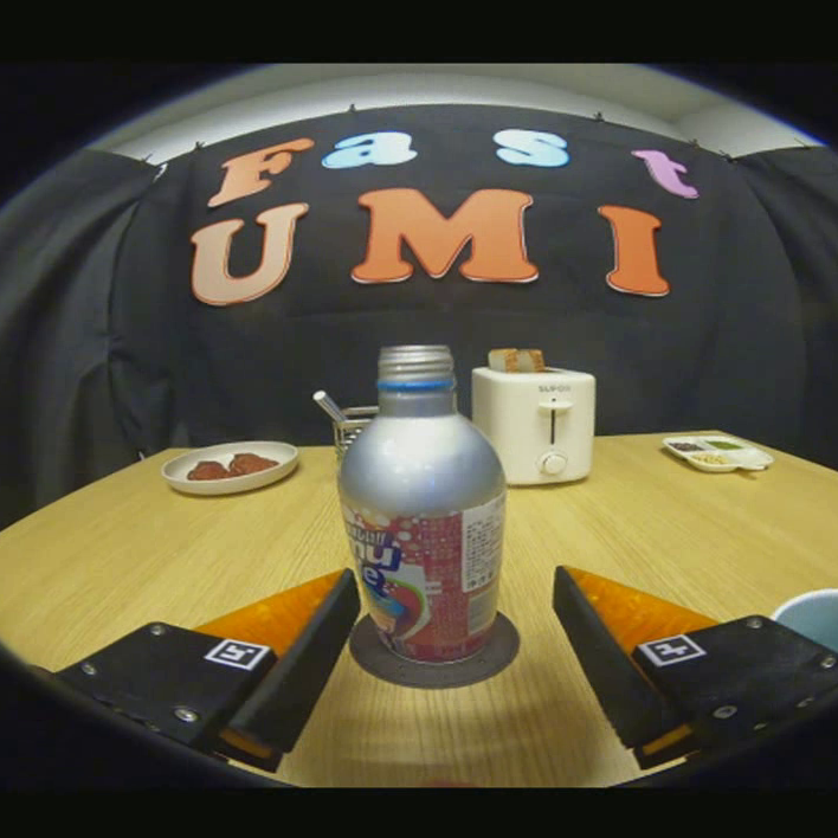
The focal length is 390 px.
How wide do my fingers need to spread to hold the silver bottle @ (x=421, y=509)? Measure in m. approximately 0.066 meters
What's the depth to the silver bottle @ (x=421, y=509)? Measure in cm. approximately 14.0 centimeters
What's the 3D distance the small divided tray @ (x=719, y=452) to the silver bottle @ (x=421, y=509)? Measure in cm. approximately 56.5 centimeters
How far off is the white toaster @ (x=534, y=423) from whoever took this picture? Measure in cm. approximately 44.2 centimeters
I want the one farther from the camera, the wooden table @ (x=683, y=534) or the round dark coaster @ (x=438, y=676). the wooden table
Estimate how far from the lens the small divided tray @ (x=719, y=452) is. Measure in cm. approximately 49.8 centimeters
